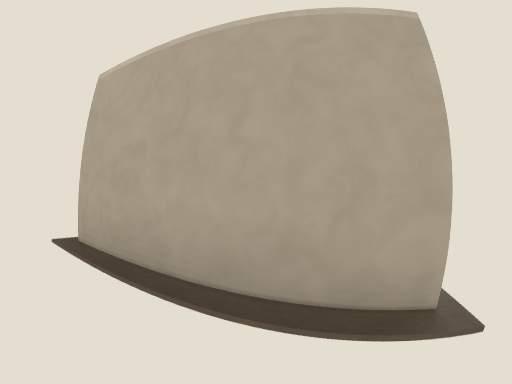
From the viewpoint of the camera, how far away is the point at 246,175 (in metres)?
1.888

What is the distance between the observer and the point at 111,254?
2.470 m

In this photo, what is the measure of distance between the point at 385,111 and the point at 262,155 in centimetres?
108.2

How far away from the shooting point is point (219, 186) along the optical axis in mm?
1967

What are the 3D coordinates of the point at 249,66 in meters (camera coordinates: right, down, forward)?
(-0.062, -1.192, 1.933)

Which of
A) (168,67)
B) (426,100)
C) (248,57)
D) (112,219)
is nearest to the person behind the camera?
(426,100)

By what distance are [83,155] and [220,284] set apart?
9.588 ft

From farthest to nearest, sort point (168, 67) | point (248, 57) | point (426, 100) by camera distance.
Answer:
point (168, 67) > point (248, 57) > point (426, 100)

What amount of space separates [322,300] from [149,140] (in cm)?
233.9

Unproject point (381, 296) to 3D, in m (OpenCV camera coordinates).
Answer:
(0.987, 0.822, 1.469)

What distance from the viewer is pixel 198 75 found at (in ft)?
6.970

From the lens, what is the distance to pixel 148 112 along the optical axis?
2.336 metres

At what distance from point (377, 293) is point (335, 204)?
800mm

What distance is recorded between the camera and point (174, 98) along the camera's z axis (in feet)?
7.253

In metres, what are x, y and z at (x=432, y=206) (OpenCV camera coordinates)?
(1.354, 0.111, 1.376)

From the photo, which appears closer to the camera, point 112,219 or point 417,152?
point 417,152

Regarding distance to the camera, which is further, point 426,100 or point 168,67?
point 168,67

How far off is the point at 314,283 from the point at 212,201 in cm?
111.0

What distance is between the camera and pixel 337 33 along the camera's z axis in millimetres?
1661

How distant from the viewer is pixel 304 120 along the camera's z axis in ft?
5.726

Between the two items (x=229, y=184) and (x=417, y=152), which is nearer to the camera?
(x=417, y=152)

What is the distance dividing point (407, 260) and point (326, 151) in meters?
1.074

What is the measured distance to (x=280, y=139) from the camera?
71.06 inches
